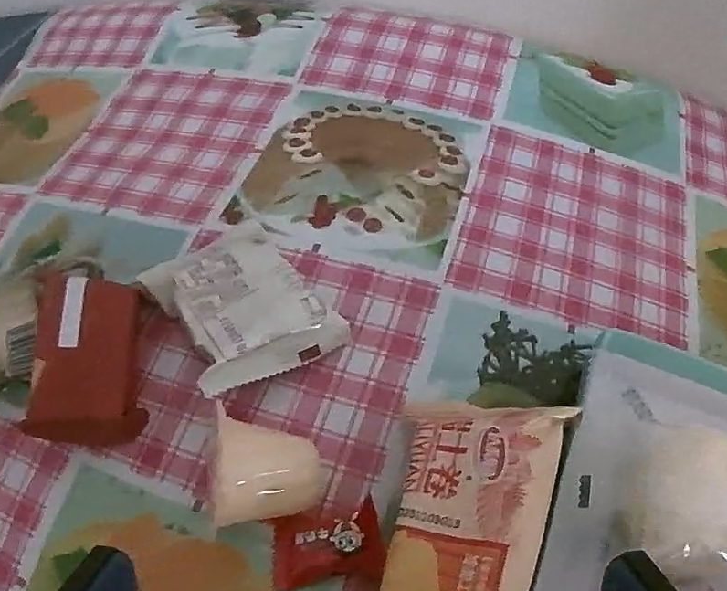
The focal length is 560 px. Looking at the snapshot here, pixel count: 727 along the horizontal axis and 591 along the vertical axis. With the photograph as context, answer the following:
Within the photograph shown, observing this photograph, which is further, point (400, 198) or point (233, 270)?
point (400, 198)

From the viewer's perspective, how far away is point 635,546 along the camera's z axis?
0.524 feet

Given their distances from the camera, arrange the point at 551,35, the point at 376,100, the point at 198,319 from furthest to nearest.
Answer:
the point at 551,35
the point at 376,100
the point at 198,319

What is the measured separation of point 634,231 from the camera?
0.921ft

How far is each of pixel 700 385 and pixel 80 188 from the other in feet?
1.11

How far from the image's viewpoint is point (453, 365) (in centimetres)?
23.3

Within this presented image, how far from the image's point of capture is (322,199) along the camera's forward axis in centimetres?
28.8

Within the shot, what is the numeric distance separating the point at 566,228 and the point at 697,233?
0.08 meters

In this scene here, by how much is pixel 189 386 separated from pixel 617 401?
171mm

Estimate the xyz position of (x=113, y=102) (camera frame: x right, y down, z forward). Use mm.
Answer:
(-170, -139, 347)

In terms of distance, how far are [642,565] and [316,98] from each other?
31.3 cm

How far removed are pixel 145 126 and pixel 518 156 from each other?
22.8 centimetres

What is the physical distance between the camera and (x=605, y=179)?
0.30 meters

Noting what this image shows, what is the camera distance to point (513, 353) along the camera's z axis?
0.776 ft

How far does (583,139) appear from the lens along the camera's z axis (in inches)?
12.40

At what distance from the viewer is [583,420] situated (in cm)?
18.6

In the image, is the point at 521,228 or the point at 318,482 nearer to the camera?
the point at 318,482

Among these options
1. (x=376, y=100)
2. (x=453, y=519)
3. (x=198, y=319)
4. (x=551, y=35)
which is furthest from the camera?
(x=551, y=35)

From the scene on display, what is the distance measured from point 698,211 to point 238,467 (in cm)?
28.5

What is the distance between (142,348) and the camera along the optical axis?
0.779 feet

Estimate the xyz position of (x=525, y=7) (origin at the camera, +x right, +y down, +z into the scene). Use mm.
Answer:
(117, -217, 367)

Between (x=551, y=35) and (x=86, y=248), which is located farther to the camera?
(x=551, y=35)

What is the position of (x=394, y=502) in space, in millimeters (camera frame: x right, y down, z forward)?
(11, 76, 198)
